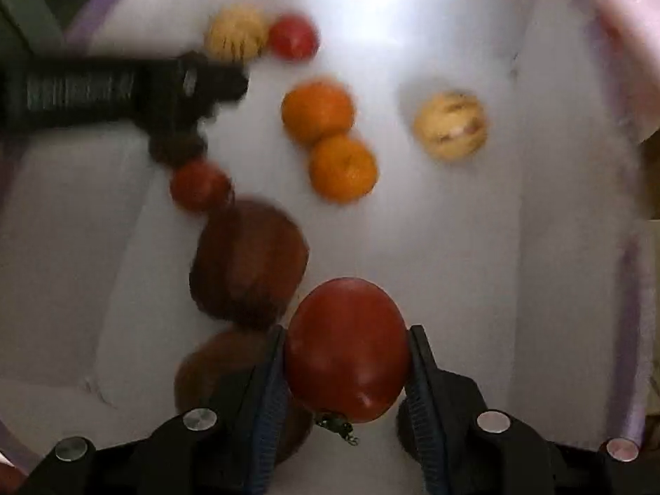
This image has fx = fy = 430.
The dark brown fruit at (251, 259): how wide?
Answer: approx. 5.4 cm
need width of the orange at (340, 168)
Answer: approx. 3.8 cm
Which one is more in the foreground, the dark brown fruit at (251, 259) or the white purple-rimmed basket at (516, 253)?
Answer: the dark brown fruit
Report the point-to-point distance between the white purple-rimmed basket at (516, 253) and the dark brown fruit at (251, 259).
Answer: approx. 15.1 cm
